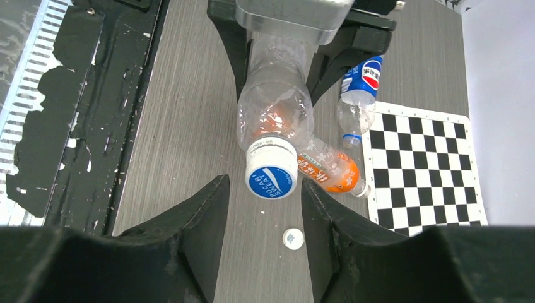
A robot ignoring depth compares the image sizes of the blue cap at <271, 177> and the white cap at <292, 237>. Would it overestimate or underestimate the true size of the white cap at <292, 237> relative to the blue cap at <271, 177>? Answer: underestimate
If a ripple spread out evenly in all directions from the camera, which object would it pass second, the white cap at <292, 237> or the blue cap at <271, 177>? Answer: the white cap
